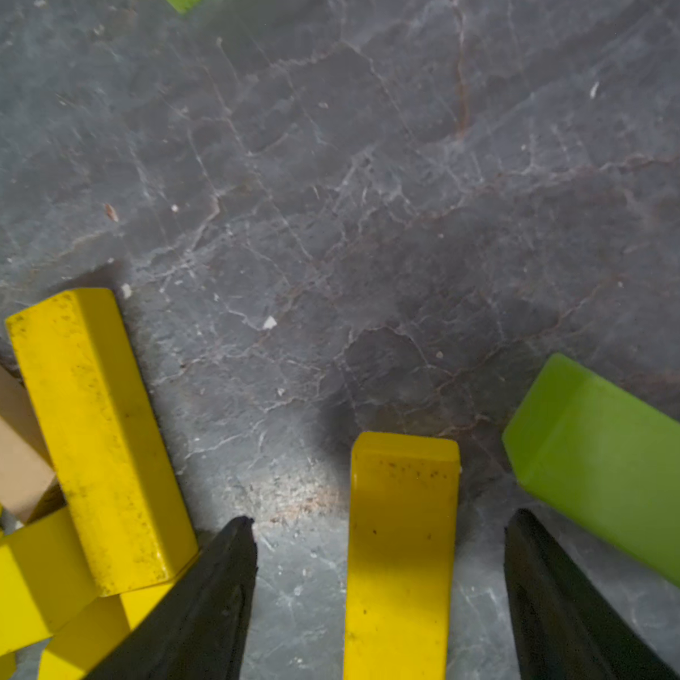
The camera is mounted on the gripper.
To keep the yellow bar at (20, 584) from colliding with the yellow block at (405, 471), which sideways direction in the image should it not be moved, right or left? right
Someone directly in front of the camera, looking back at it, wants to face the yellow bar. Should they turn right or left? right
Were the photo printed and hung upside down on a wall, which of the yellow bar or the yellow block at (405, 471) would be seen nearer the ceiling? the yellow bar
